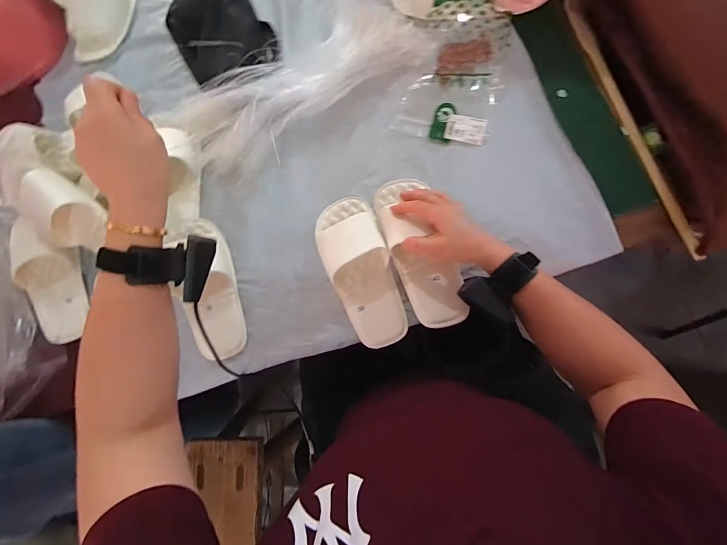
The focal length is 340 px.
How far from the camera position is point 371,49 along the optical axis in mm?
568

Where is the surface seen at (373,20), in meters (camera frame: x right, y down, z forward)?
(0.016, -0.431, 0.588)

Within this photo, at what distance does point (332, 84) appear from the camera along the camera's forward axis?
55.6 centimetres

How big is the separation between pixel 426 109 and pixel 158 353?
1.702 feet

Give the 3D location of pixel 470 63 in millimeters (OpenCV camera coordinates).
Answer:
(181, -357, 584)

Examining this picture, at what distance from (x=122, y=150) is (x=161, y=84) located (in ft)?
1.486

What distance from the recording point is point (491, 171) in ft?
1.749

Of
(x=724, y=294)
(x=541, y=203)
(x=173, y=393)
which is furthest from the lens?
(x=724, y=294)

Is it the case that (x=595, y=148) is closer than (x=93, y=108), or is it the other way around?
(x=93, y=108)

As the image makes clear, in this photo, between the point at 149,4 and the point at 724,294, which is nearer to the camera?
the point at 149,4

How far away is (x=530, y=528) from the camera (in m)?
0.215

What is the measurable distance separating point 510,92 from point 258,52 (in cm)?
41.3

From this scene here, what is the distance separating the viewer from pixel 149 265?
0.328 m

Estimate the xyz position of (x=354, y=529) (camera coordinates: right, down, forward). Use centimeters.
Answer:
(-0.7, 18.5, 24.6)

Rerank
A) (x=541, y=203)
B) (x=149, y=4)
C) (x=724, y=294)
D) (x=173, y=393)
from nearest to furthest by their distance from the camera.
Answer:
(x=173, y=393), (x=541, y=203), (x=149, y=4), (x=724, y=294)

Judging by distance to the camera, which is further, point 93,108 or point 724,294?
point 724,294

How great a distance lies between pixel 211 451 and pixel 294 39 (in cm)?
80.8

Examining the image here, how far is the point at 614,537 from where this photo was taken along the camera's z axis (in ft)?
0.655

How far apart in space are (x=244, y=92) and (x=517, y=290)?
0.520 meters

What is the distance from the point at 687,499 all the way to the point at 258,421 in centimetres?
116.8

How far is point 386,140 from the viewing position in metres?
0.567

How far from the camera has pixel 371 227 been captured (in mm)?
513

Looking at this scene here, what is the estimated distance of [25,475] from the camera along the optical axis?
1.715 feet
